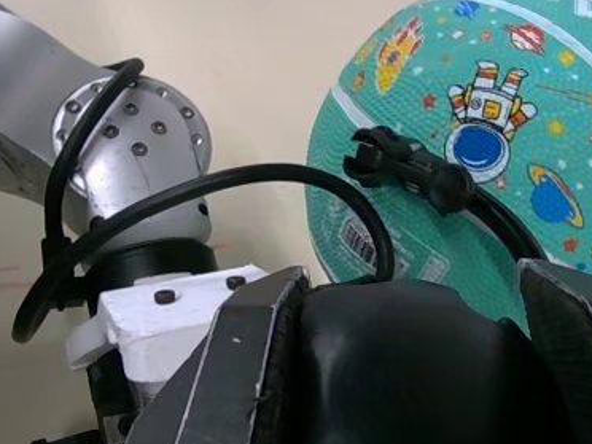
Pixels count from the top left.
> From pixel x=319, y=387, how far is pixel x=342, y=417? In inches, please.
~0.2 inches.
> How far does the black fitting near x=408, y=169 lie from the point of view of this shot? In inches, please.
~7.3 inches.
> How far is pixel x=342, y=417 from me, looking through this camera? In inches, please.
~2.8 inches.
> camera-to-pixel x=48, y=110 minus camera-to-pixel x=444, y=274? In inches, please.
~1.5 inches.
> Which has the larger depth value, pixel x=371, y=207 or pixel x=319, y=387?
Pixel x=371, y=207.
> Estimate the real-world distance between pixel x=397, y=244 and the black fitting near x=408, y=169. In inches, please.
~1.2 inches.
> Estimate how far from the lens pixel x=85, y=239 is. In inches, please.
~8.1 inches.
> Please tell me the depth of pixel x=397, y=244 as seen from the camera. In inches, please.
~8.1 inches.
